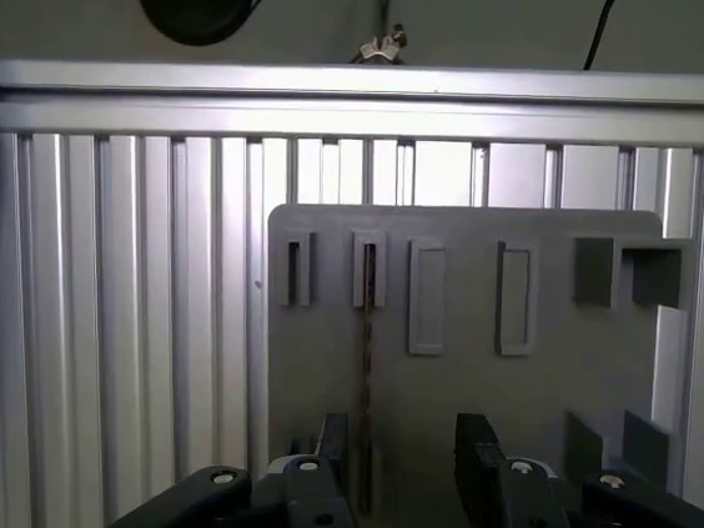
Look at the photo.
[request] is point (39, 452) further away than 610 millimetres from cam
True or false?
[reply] false
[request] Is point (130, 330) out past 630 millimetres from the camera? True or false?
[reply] false
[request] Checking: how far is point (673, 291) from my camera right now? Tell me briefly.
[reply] Around 224 millimetres.
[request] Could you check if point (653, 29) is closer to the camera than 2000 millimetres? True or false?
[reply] true
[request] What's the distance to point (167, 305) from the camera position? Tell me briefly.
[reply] About 263 millimetres.
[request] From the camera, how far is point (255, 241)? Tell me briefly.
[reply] Close to 261 millimetres.
